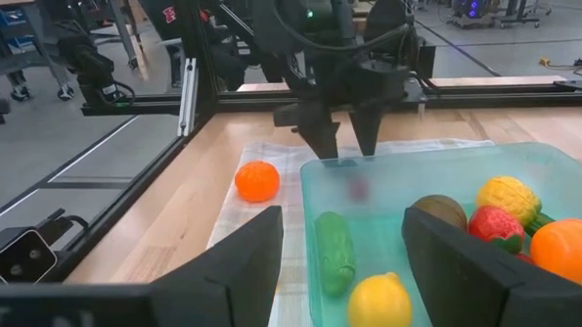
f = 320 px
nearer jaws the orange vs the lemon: lemon
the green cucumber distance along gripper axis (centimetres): 13.2
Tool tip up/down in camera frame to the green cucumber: down
